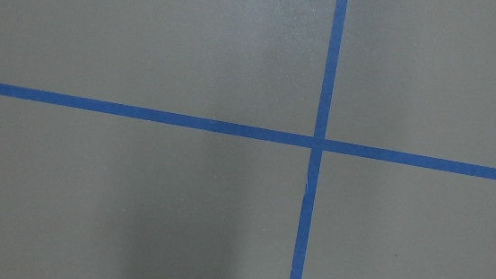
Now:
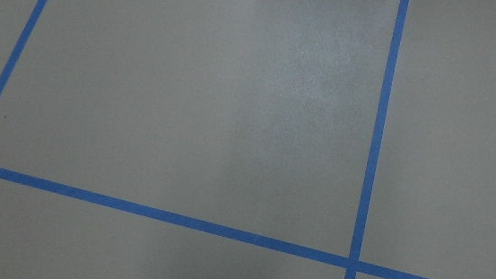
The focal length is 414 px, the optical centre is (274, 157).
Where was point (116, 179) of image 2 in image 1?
[46, 70]
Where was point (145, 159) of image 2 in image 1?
[77, 44]
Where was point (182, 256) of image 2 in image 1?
[130, 148]
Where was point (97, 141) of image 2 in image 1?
[18, 28]
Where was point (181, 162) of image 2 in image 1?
[118, 45]
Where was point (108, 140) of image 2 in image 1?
[31, 26]
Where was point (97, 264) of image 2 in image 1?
[37, 163]
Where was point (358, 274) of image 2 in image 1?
[324, 152]
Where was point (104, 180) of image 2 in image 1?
[33, 72]
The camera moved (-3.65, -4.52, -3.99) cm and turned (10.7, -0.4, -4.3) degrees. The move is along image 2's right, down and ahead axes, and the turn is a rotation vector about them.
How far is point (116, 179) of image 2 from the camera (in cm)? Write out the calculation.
Same point in image 1: (46, 70)
Lens distortion: small
Without the rotation = (46, 70) rotated by (-10.7, 0.4, 4.3) degrees = (59, 133)
Shift in x = 59 − 116 = -57 px
Pixels from centre = 59 − 274 = -215 px
Depth = (focal length × move right − pixels from centre × move ahead) / shift = (414 × (-3.65) − (-215) × (-3.99)) / (-57) = (-1511.1 − 857.85) / (-57) = -2368.95 / (-57) = 41.6 cm
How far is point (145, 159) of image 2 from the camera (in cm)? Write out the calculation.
Same point in image 1: (77, 44)
Lens distortion: small
Without the rotation = (77, 44) rotated by (-10.7, 0.4, 4.3) degrees = (93, 110)
Shift in x = 93 − 145 = -52 px
Pixels from centre = 93 − 274 = -181 px
Depth = (focal length × move right − pixels from centre × move ahead) / shift = (414 × (-3.65) − (-181) × (-3.99)) / (-52) = (-1511.1 − 722.19) / (-52) = -2233.29 / (-52) = 42.9 cm
